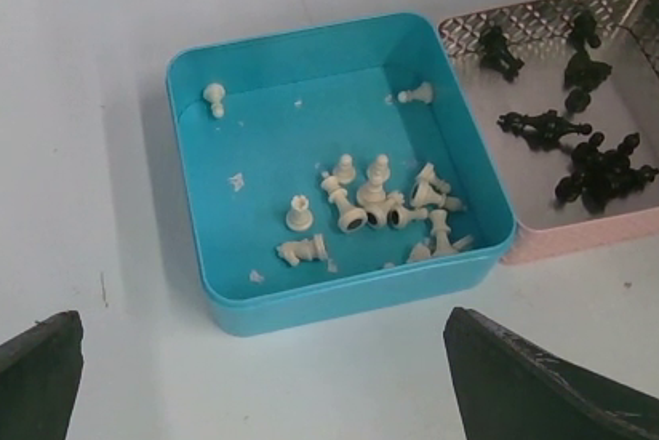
remaining end effector advance to the blue tray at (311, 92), in inches? Round it. Just the number.
Answer: 12
Which way is the blue tray, left or right of the gripper jaws?
Answer: right
